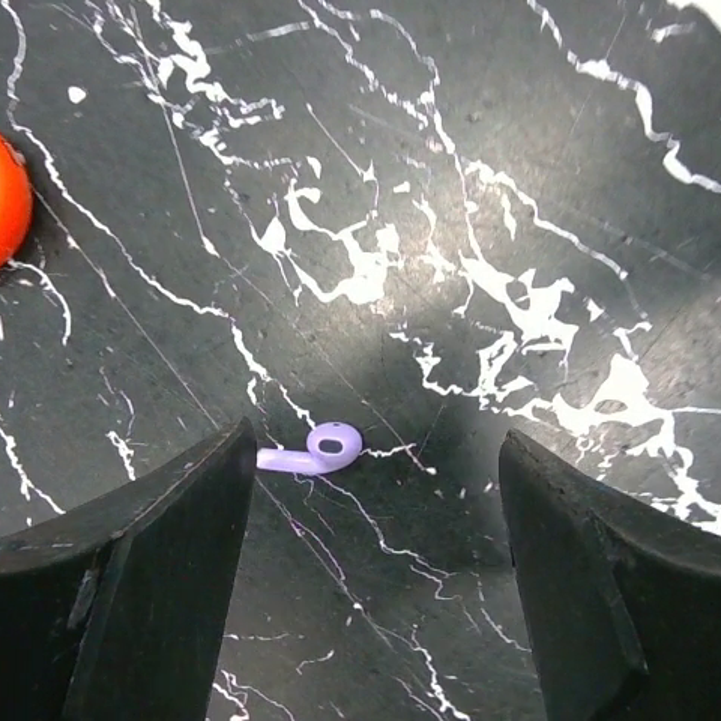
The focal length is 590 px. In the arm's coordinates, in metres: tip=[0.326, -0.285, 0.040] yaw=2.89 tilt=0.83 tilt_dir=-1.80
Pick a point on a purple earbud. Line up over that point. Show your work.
Purple earbud: pixel (334, 443)
Spot straight below the gripper: (378, 424)
Gap right in the image ≈ -0.012 m
Gap up in the image ≈ -0.004 m
Image right, in the arm's axes = (cos(yaw), sin(yaw)) = (cos(2.89), sin(2.89)) = (-0.969, 0.249)
Image up, in the arm's axes = (-sin(yaw), cos(yaw)) = (-0.249, -0.969)
Move = gap right × image right + gap up × image up = -0.012 × (-0.969, 0.249) + (-0.004) × (-0.249, -0.969) = (0.013, 0.001) m
Goal = tip + move = (0.326, -0.285) + (0.013, 0.001) = (0.339, -0.284) m
Length of the move = √(0.013² + 0.001²) = 0.013 m
Already lined up (within 0.02 m)? 0.013 < 0.02, so yes
